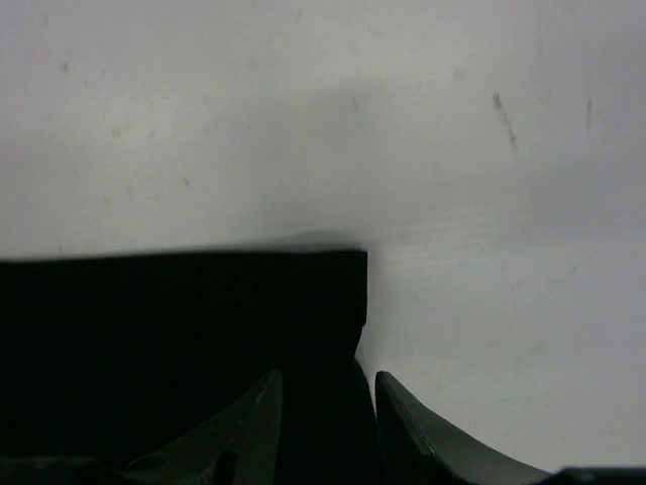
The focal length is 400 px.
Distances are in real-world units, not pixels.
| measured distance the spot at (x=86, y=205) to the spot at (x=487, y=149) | 21 centimetres |
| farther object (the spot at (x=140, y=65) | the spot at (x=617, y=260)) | the spot at (x=617, y=260) |
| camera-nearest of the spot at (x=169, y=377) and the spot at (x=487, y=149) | the spot at (x=487, y=149) |
